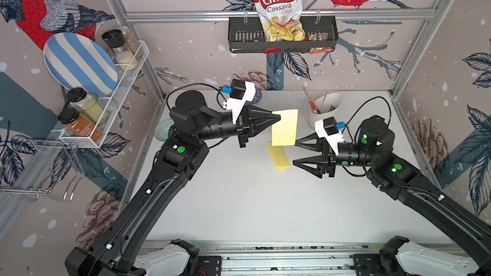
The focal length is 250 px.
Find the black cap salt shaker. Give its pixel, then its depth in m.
(126, 62), 0.847 m
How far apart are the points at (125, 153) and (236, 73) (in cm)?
59.4
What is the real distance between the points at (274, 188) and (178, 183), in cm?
52.6
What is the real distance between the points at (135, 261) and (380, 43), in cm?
115.5
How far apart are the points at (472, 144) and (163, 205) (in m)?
0.95
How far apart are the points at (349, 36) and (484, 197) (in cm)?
74.4
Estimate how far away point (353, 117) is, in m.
0.56
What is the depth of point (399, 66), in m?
1.19
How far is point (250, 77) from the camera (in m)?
1.23
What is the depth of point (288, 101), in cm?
118.8
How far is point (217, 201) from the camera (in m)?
0.94
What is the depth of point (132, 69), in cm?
86.9
